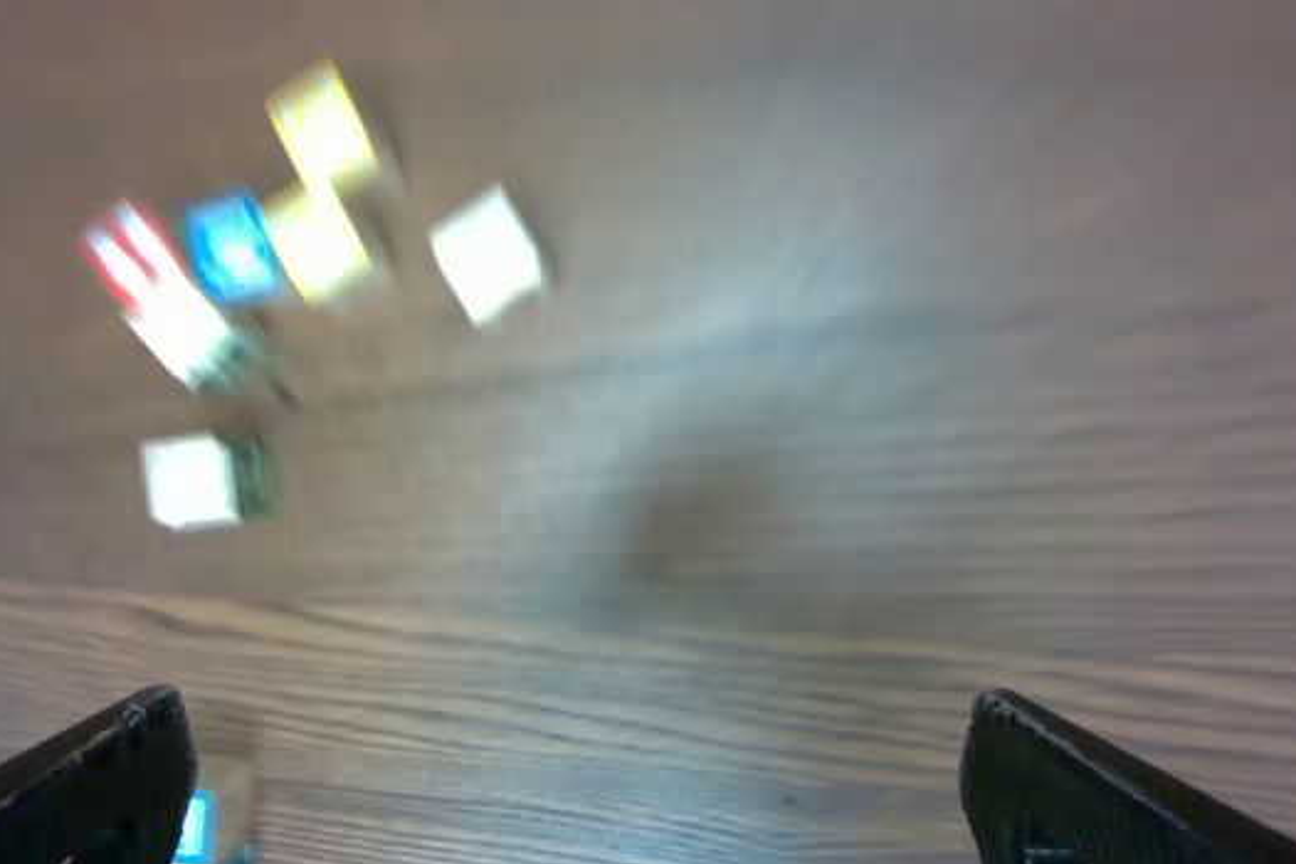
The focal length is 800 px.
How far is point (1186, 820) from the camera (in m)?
0.06
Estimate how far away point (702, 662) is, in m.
0.29
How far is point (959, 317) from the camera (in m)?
0.28
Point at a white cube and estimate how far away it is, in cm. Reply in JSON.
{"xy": [490, 257], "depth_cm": 27.6}
